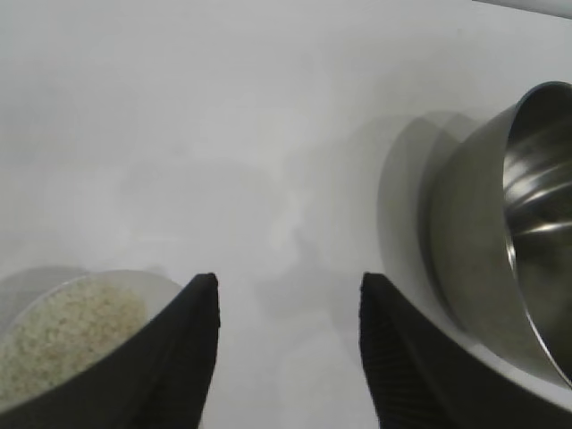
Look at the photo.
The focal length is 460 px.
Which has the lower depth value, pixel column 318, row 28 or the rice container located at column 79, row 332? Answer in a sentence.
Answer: The closer one is the rice container located at column 79, row 332.
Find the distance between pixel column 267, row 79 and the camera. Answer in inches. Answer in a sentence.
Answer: It's about 11.9 inches away.
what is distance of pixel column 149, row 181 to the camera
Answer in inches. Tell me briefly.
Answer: Looks like 9.5 inches.
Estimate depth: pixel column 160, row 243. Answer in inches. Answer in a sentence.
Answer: Its depth is about 9.3 inches.
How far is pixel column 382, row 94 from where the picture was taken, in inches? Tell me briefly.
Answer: Somewhere near 14.5 inches.
